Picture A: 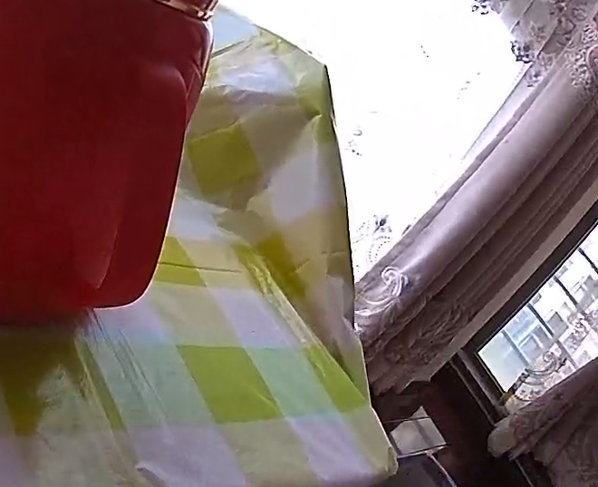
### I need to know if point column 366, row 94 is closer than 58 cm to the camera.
No

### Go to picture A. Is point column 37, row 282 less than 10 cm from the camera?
No

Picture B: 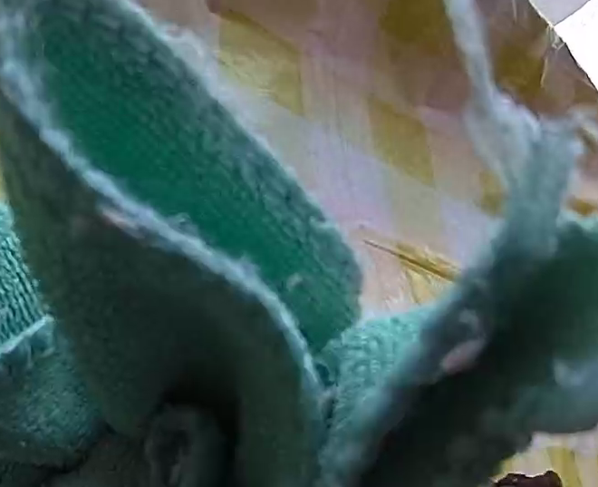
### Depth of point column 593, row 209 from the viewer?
Its depth is about 49.0 cm.

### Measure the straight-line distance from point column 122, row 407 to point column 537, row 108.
Roughly 47.1 cm in a straight line.

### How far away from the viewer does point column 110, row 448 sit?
Roughly 6.7 cm.

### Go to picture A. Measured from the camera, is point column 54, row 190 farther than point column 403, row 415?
No

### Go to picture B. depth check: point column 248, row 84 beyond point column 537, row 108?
No

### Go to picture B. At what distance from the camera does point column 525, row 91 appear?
It's 43.8 cm away.

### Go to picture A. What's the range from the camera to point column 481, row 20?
It's about 116.1 cm away.

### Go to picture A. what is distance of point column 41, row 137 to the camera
I'd say 19.8 cm.

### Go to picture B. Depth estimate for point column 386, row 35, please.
Its depth is about 37.2 cm.

